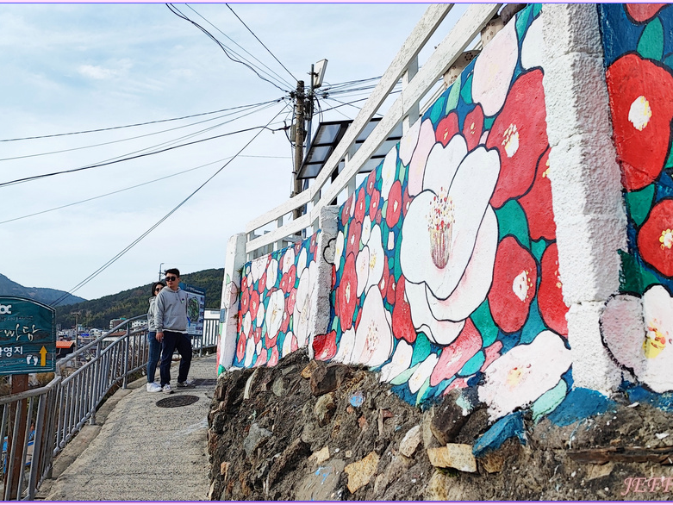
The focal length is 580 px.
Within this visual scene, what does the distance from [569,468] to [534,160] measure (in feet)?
4.49

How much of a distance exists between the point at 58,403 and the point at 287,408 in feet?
6.96

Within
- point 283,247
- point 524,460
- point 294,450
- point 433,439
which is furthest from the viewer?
point 283,247

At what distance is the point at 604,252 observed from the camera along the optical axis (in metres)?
2.28

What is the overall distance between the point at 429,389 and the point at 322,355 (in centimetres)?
222

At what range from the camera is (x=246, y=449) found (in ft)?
15.1

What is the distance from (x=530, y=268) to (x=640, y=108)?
0.81 metres

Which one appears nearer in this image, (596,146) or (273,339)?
(596,146)

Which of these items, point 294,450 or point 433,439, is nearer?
point 433,439

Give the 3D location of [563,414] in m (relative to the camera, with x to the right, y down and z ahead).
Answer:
(0.84, 0.60, 2.18)

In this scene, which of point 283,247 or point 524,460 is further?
point 283,247

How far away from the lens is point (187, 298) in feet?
26.3

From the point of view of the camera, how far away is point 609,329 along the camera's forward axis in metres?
2.22

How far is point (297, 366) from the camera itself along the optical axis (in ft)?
17.3

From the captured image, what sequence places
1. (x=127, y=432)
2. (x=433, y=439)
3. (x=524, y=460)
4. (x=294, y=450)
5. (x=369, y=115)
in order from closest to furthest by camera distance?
(x=524, y=460), (x=433, y=439), (x=294, y=450), (x=369, y=115), (x=127, y=432)

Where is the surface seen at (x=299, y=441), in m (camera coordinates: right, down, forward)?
(-0.25, 1.28, 3.95)

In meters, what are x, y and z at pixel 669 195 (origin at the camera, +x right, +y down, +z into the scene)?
(1.27, -0.22, 2.25)

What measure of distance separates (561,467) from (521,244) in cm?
108

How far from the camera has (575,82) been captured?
8.00 ft

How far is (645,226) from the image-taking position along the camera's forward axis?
2.31 metres

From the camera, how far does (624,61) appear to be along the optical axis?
245 cm

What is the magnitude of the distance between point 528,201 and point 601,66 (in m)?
0.64

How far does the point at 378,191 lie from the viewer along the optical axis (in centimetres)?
467
